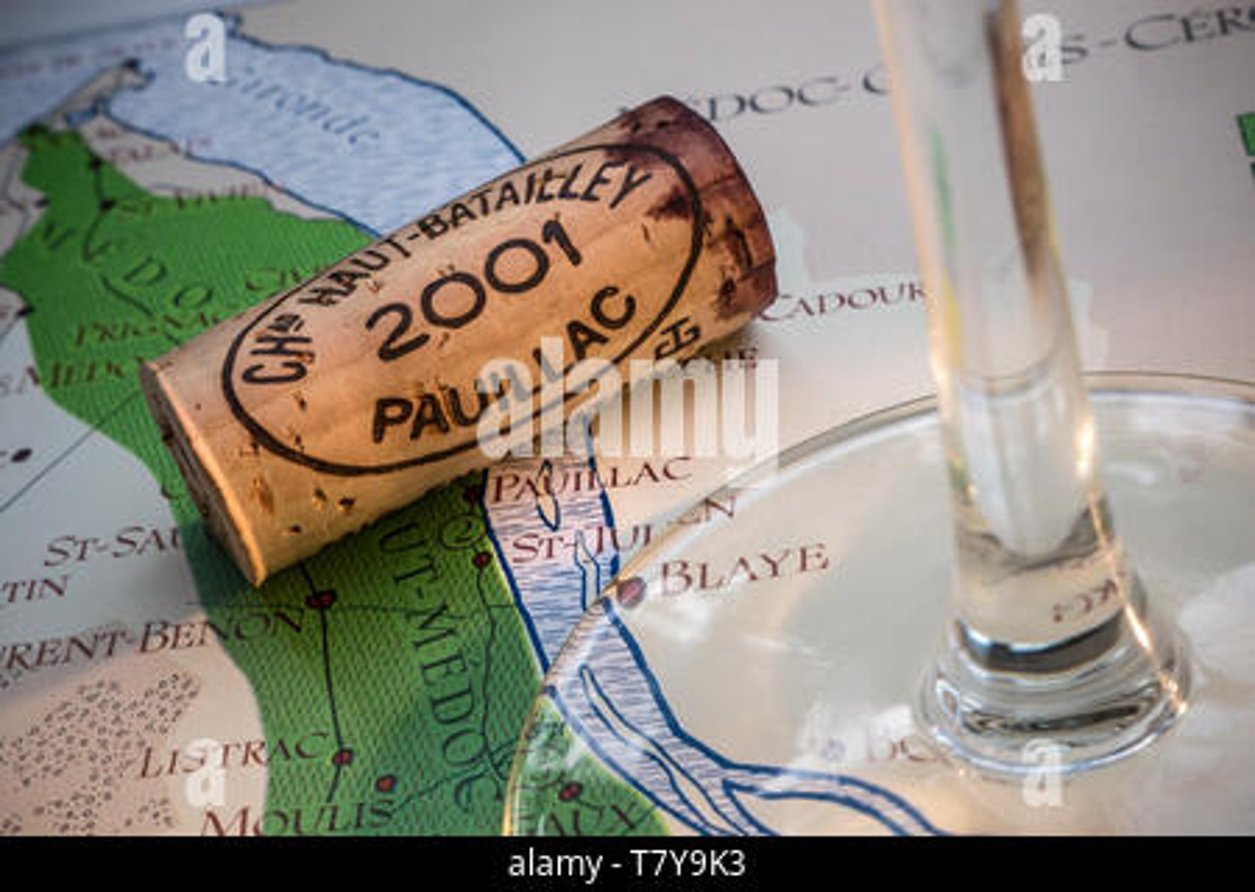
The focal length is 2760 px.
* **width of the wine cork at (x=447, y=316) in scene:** 2.1 cm
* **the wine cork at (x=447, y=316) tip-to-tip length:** 5.5 cm
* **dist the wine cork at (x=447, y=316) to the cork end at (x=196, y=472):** 2.5 cm
